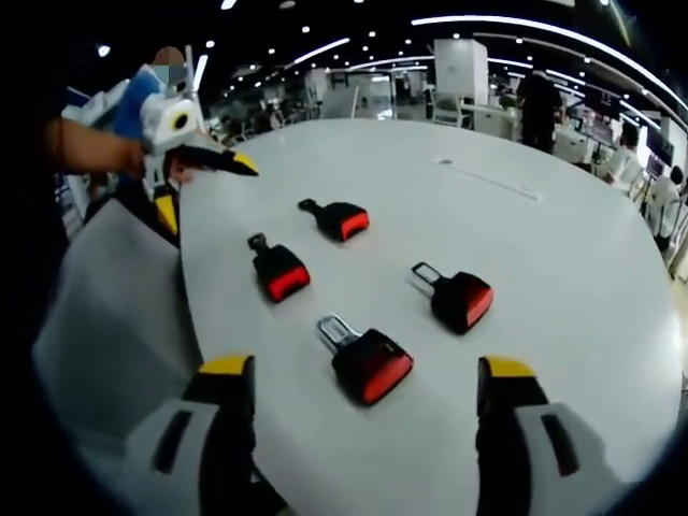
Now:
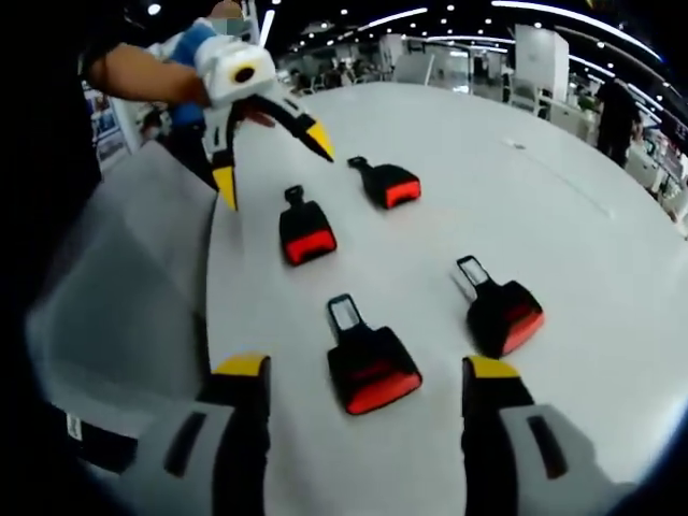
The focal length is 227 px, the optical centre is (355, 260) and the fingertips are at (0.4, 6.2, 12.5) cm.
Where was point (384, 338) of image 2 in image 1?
[372, 336]
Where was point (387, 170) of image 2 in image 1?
[337, 208]
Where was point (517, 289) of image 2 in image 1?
[465, 277]
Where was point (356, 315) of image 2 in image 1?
[344, 329]
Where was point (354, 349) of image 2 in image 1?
[352, 351]
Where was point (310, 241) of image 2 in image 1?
[287, 278]
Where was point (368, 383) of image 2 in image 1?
[373, 374]
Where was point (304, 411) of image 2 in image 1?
[324, 417]
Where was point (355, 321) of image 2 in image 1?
[344, 334]
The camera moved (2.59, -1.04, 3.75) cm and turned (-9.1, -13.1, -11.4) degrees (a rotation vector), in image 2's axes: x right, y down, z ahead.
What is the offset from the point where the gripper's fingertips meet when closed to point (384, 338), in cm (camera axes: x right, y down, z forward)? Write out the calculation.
In image 1: (372, 336)
Lens distortion: small
Without the rotation = (372, 336) rotated by (9.1, 13.1, 11.4) degrees = (412, 307)
Shift in y = 307 - 338 = -31 px
Pixels from centre = 307 - 260 = 47 px
Depth = (focal length * move down - pixels from centre * move ahead) / shift = (227 * (-1.04) - 47 * 3.75) / (-31) = (-236.08 - 176.25) / (-31) = -412.33 / (-31) = 13.3 cm
Right of the camera ~ 1.8 cm
Down from the camera ~ 4.7 cm
Offset = (right, down, depth) - fingertips = (1.8, 4.7, 13.3) - (0.4, 6.2, 12.5) = (1.4, -1.5, 0.8) cm
Between the fingers? maybe
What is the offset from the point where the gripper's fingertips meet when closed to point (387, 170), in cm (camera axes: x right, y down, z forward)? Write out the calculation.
In image 1: (337, 208)
Lens distortion: too large to triangulate
Depth by eye ~ 26.1 cm
Right of the camera ~ 4.0 cm
Down from the camera ~ -11.1 cm
Offset = (right, down, depth) - fingertips = (4.0, -11.1, 26.1) - (0.4, 6.2, 12.5) = (3.6, -17.3, 13.6) cm
Between the fingers? no
